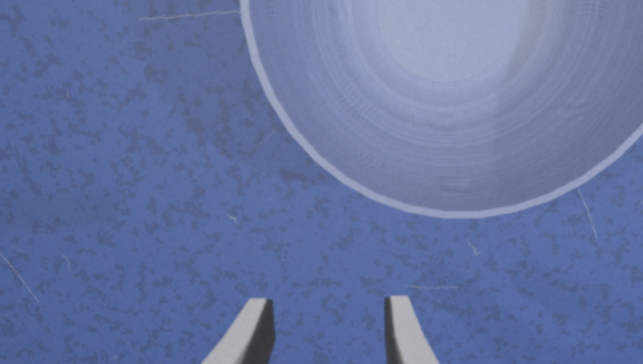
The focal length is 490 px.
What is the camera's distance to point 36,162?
0.27m

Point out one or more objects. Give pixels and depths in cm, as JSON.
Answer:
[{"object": "bowl", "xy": [472, 36], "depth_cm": 23.0}]

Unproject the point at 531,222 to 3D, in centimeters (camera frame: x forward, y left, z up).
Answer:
(25.4, -11.2, -2.1)

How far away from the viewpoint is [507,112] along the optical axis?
0.742ft

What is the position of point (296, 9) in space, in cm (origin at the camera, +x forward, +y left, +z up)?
(21.0, 0.9, 7.1)

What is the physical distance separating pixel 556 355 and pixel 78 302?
277 mm

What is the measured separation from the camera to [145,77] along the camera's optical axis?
253 mm

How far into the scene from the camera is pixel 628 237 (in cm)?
25.1

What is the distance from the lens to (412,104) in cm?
23.6

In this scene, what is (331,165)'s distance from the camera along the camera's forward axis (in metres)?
0.19

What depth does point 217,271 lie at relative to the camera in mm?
277

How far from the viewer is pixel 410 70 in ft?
0.78
